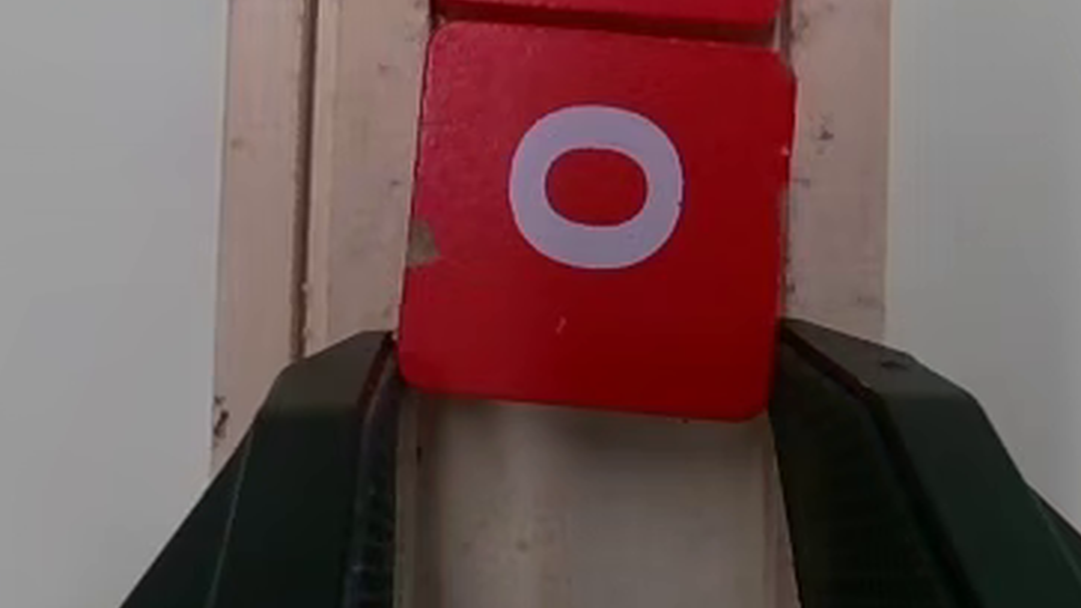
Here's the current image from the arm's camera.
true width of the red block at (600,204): 1.2 inches
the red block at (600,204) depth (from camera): 3.7 inches
